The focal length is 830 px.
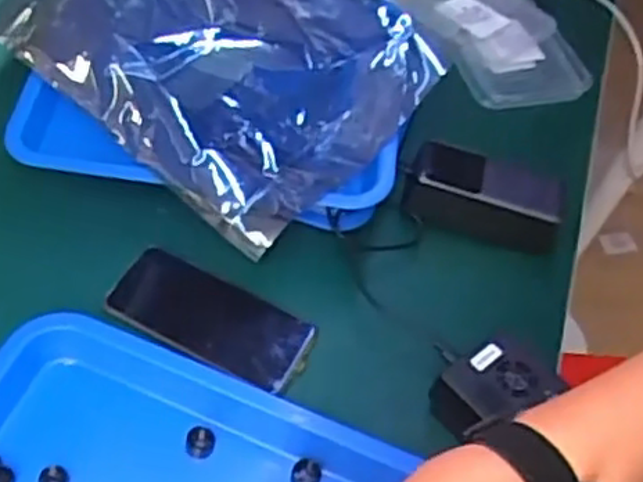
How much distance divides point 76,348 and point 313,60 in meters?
0.31

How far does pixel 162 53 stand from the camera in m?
0.70

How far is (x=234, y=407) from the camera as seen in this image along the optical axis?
0.61 metres

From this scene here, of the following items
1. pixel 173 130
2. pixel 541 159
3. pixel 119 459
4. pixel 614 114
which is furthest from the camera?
pixel 614 114

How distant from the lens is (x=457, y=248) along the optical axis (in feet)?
2.50

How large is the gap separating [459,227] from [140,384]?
31.8cm

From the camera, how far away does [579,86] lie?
87.7cm

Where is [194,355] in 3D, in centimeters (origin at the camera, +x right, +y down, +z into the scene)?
(-9.9, 8.9, 64.0)

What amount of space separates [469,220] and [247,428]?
10.99 inches

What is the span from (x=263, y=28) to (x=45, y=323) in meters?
0.32

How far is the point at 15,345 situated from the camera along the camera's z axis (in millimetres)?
605

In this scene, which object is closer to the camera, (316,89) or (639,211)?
(316,89)

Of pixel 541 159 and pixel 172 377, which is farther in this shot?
pixel 541 159

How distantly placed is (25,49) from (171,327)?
0.28m

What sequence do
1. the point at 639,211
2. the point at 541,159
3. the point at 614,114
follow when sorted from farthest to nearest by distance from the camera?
1. the point at 639,211
2. the point at 614,114
3. the point at 541,159

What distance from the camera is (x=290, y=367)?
66.0 cm

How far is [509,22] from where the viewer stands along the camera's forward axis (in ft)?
2.97

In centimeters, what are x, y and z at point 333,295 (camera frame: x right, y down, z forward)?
(0.8, 4.6, 69.7)

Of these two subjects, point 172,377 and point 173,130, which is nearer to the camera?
point 172,377

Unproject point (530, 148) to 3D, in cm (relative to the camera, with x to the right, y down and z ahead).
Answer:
(20.8, -9.3, 87.4)

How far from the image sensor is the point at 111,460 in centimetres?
58.9

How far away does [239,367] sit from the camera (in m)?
0.65

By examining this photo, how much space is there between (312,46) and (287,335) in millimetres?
251
